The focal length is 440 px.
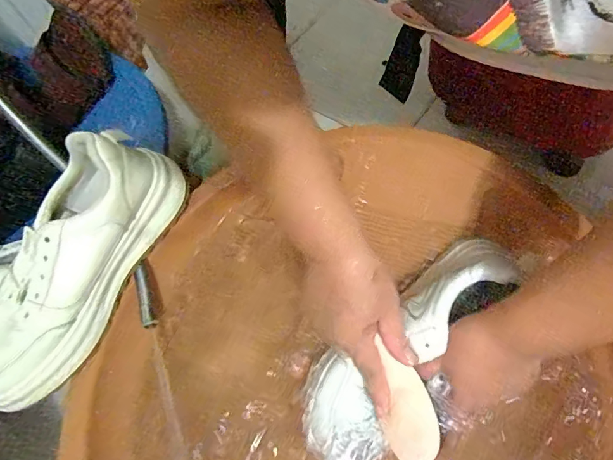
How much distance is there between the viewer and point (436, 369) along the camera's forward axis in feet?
1.161

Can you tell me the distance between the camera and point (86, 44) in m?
0.747

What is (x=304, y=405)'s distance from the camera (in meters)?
0.412

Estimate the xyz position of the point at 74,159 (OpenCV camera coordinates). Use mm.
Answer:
(-203, -65, 411)

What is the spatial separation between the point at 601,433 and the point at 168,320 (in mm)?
409

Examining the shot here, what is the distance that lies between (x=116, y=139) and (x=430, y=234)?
0.314 meters

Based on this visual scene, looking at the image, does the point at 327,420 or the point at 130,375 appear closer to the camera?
the point at 327,420

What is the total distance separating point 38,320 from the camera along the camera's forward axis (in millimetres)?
391

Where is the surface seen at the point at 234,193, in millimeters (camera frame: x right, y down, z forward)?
(-79, -44, 509)

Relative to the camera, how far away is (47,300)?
1.285 ft

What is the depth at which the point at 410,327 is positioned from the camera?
0.363 metres

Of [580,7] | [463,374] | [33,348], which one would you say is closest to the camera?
[580,7]

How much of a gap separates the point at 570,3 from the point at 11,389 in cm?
46.8

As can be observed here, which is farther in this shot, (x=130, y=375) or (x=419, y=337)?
(x=130, y=375)

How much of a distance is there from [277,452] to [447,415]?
5.90 inches

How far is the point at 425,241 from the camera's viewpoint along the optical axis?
450 mm

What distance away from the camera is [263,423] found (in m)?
0.411

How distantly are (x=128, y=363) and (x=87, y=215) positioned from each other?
157 mm

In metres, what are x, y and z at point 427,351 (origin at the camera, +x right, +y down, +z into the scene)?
(0.099, 0.096, 0.353)

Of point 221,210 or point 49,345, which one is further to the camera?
point 221,210

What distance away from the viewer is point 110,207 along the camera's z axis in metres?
0.394

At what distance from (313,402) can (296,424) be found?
0.078 feet

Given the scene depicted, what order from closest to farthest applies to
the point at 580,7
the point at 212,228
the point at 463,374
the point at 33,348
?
the point at 580,7, the point at 463,374, the point at 33,348, the point at 212,228
